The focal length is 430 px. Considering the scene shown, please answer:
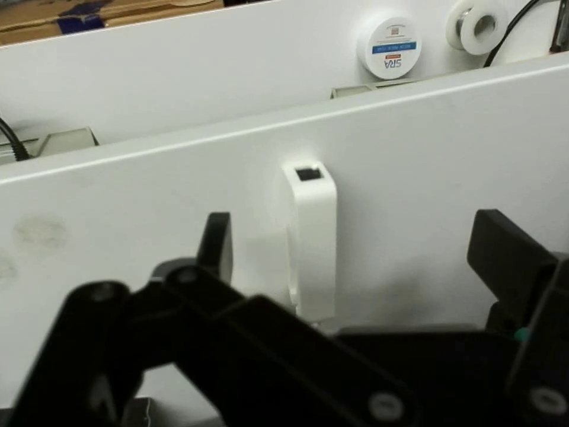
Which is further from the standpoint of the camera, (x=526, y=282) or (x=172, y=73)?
(x=172, y=73)

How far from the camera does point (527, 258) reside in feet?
0.407

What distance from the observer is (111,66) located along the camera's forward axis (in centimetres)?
46.4

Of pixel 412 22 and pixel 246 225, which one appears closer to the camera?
pixel 246 225

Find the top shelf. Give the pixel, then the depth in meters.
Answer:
[143,183], 0.177 meters

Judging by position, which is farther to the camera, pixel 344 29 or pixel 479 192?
pixel 344 29

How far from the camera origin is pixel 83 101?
47.6 centimetres

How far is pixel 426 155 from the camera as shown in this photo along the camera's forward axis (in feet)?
0.664

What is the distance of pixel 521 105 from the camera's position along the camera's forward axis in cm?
19.9

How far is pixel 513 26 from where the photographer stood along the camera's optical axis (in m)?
0.525

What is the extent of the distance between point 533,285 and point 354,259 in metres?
0.111

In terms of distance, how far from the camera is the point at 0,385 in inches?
8.59

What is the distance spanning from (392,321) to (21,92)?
1.447 ft

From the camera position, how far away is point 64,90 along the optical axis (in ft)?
1.533

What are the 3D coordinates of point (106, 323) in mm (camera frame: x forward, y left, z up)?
(92, 38, -23)

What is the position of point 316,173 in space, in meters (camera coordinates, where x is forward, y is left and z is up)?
(0.182, -0.014, 0.017)

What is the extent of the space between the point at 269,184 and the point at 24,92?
397mm

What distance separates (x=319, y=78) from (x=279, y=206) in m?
0.350
